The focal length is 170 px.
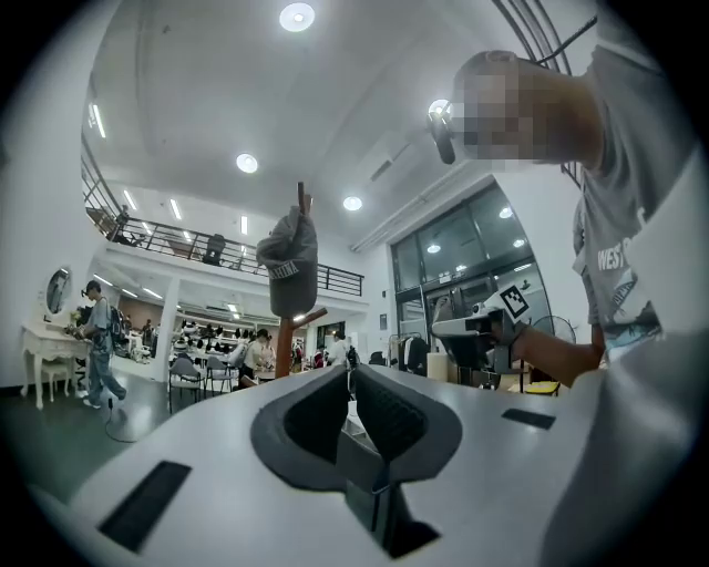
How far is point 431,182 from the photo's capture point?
3420 millimetres

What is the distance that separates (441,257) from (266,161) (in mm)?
4534

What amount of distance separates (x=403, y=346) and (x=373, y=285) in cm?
210.4

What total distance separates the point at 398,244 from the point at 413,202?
55.09 inches

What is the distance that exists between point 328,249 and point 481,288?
13.707 feet

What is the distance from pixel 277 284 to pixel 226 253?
14.663 feet

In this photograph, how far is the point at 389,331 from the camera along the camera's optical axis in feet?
13.613

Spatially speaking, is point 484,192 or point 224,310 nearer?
point 484,192

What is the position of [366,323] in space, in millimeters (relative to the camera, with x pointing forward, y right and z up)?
(4942, 379, -1216)

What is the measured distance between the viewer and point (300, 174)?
339.6 centimetres

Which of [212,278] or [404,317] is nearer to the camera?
[212,278]

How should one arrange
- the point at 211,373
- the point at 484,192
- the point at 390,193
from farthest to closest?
the point at 390,193 → the point at 484,192 → the point at 211,373

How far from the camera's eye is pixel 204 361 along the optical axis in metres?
2.496

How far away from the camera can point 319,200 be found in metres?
4.104

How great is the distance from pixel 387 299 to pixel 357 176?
319.4 centimetres

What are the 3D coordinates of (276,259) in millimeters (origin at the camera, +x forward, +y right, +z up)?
(281, -137, 43)

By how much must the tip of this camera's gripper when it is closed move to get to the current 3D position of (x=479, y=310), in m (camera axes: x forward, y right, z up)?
(0.156, 0.225, 0.003)

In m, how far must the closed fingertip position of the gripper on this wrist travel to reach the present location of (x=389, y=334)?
4.302

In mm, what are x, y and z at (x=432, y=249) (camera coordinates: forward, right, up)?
(3828, 1933, 833)

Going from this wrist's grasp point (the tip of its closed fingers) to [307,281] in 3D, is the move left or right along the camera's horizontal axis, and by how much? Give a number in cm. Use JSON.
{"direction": "left", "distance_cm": 10.0}

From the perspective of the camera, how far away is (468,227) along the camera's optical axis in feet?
10.329

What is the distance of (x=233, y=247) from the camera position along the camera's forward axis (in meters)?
3.674

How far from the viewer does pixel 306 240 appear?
0.337 meters

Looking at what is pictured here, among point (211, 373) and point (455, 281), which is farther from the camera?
point (455, 281)

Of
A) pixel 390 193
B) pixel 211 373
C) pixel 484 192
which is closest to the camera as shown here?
pixel 211 373

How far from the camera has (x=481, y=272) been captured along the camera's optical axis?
274.5 centimetres

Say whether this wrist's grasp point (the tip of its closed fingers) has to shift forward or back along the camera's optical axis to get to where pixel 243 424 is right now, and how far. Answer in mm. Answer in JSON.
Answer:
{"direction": "back", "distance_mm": 67}
